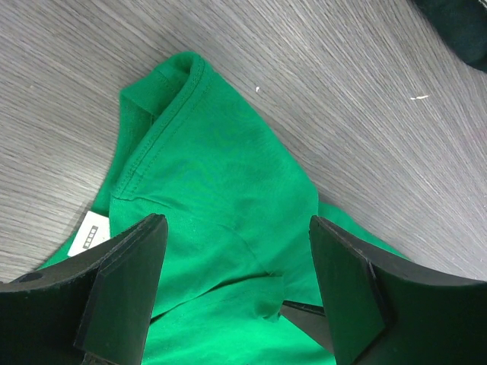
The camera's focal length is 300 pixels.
Should the jaws be shifted right to match up with the green cloth at (198,161)? Answer: no
Does the TCP fall short of the green cloth at (198,161) after 30 mm along its heading? Answer: yes
